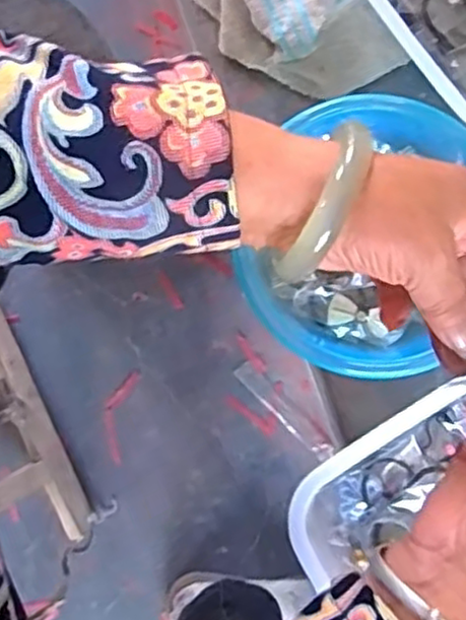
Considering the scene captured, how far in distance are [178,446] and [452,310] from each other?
0.565 m

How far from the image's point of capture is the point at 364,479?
58.5cm

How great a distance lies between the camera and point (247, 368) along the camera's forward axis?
81.3 centimetres

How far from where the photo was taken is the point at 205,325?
0.810 metres

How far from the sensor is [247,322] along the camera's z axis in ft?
2.657

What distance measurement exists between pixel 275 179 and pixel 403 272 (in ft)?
0.213

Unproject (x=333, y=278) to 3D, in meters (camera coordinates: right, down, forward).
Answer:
(0.086, -0.030, 0.586)

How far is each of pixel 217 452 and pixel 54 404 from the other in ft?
0.643

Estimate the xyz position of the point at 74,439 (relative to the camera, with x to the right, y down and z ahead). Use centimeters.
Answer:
(-18.0, 14.1, 81.3)

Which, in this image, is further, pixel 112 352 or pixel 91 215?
pixel 112 352

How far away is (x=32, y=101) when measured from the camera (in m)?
0.271

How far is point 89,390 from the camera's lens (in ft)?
2.673

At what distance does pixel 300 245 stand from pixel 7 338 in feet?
1.925

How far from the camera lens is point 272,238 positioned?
0.970 feet

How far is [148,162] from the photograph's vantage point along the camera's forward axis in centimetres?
26.5

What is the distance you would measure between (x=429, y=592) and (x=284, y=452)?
1.695 feet

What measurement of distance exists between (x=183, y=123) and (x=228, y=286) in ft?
1.776

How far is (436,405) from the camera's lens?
1.806 feet

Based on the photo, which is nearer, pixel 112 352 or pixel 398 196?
pixel 398 196

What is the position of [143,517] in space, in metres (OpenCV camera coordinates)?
(-0.100, 0.225, 0.812)
